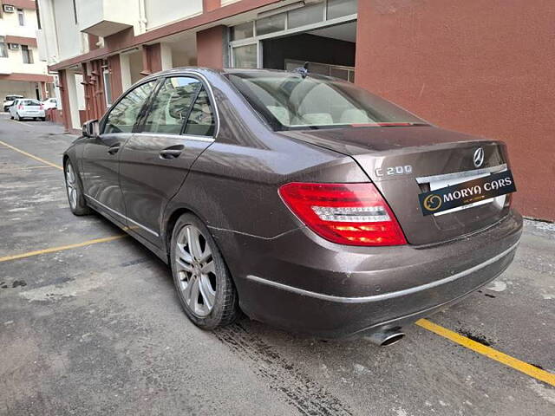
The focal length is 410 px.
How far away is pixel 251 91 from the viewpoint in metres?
2.53

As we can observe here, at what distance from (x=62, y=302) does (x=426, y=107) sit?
4950 mm

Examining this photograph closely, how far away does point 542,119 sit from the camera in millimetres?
4645

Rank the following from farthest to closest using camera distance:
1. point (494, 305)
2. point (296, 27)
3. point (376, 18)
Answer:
point (296, 27), point (376, 18), point (494, 305)

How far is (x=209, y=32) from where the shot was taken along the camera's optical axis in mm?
9648

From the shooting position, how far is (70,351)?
2.39 meters

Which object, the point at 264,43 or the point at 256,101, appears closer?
the point at 256,101

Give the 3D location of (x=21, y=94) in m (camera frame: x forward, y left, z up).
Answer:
(42.16, 26.45, 11.77)

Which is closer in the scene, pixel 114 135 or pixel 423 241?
pixel 423 241

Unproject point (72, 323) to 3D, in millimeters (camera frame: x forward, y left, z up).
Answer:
(2691, 1351, -763)

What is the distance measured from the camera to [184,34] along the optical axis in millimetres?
10344

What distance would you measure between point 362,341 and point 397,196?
1099 millimetres

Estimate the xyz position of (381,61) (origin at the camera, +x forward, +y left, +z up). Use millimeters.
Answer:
(6074, -1541, 2186)

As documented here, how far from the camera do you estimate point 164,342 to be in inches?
98.0

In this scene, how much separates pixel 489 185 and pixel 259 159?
125 cm

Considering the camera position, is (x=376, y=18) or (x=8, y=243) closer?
(x=8, y=243)

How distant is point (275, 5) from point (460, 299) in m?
6.89

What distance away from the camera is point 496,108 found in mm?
4977

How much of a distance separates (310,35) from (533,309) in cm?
944

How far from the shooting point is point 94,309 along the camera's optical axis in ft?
9.46

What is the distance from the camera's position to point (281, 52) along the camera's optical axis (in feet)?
32.6

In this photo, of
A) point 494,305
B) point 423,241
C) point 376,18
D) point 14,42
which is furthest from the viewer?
point 14,42

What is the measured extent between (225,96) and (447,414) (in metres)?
2.08
